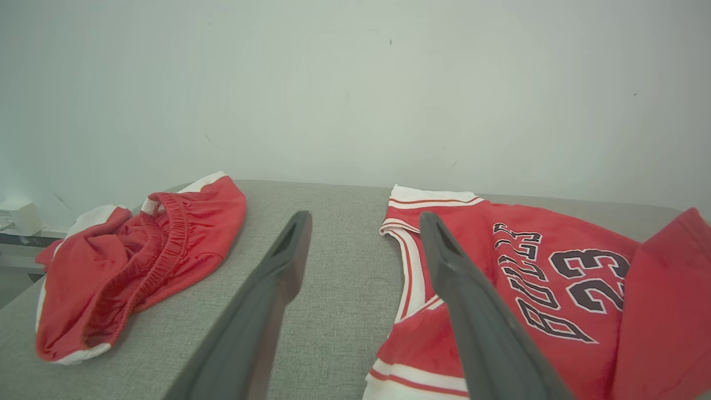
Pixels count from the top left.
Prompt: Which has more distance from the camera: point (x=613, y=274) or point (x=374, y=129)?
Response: I think point (x=374, y=129).

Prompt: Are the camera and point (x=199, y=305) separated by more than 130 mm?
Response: Yes.

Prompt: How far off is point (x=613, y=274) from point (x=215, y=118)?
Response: About 720 mm.

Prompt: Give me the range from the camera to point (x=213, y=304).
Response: Roughly 238 mm from the viewpoint.

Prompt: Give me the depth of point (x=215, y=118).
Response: Somewhere near 610 mm.

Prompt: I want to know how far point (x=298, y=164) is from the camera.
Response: Approximately 654 mm.

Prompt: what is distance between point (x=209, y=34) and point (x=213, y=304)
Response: 544 mm

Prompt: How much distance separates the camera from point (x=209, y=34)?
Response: It's roughly 539 mm from the lens.

